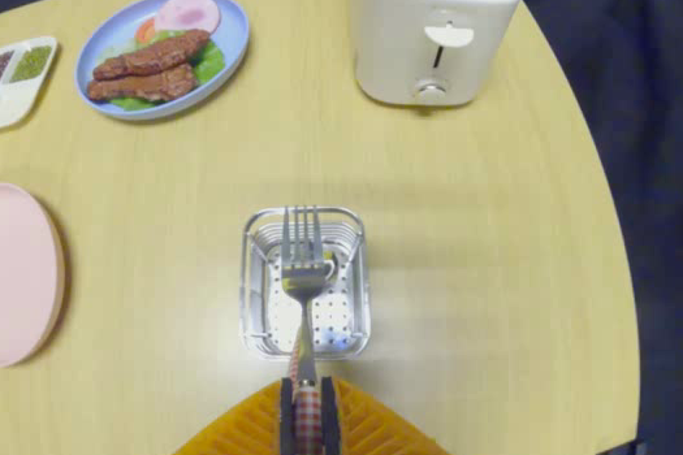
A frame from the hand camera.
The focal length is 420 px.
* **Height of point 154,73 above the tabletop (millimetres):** 37
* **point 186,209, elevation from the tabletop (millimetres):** 0
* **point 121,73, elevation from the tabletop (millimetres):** 41
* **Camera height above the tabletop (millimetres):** 345
